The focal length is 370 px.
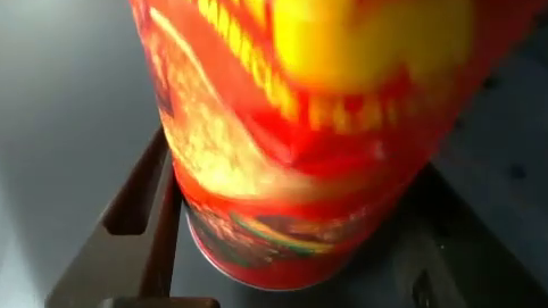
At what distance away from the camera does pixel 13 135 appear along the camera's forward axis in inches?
7.32

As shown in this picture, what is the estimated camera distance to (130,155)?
0.172 meters

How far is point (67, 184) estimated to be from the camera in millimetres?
173

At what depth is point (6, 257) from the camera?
15.7 cm

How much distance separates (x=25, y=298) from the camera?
0.490ft

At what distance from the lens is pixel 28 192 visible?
17.2cm

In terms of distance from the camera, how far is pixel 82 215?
0.165 m

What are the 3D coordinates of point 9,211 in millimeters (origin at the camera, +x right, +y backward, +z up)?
(-123, -167, -27)

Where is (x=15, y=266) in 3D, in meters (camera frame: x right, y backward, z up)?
(-0.111, -0.156, -0.049)

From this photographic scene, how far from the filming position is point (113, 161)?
0.566ft

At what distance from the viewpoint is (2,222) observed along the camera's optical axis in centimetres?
16.5

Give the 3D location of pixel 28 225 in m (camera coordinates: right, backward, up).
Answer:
(-0.112, -0.164, -0.033)
